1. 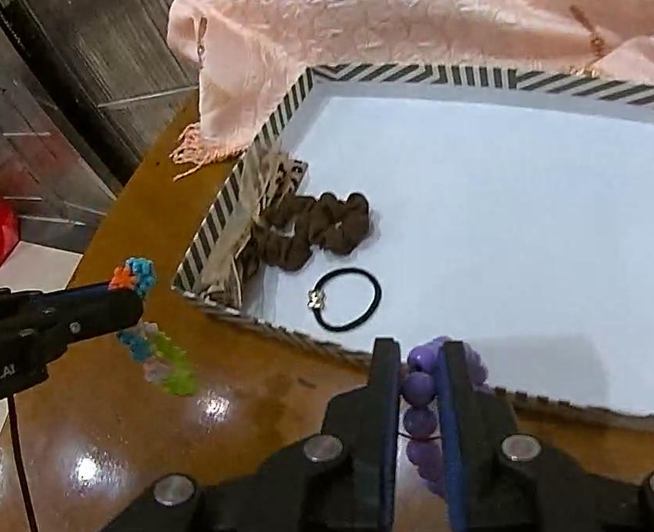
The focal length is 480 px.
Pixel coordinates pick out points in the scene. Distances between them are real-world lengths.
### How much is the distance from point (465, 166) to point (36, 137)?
As the crow flies, point (465, 166) to point (36, 137) is 1557 millimeters.

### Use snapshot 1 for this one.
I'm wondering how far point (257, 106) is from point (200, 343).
The actual distance between point (200, 343) and point (257, 106) is close to 232 millimeters.

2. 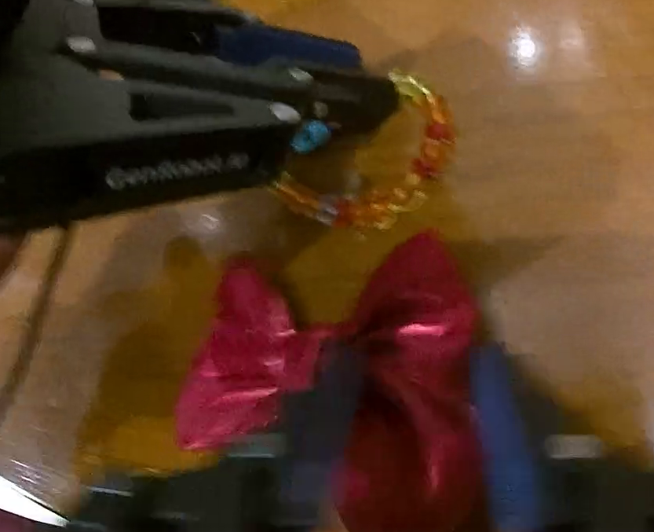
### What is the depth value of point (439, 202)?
Measured from the camera, point (439, 202) is 150 millimeters away.

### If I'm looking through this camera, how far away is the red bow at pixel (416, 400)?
The camera's distance to the red bow at pixel (416, 400) comes out to 113 millimeters.

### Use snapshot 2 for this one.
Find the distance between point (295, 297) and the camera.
Point (295, 297) sits 164 millimeters from the camera.

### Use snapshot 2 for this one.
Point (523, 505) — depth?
The picture puts point (523, 505) at a depth of 67 millimeters.

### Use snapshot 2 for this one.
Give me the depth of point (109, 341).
Point (109, 341) has a depth from the camera of 204 millimeters.

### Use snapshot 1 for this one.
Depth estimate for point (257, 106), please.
Point (257, 106) is at a depth of 441 millimeters.

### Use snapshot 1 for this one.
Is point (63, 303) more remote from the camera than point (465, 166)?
no

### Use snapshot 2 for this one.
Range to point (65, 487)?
The range from the camera to point (65, 487) is 196 millimeters.

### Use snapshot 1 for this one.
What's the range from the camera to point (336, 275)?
Along the camera's viewing axis, point (336, 275) is 315 millimeters out.

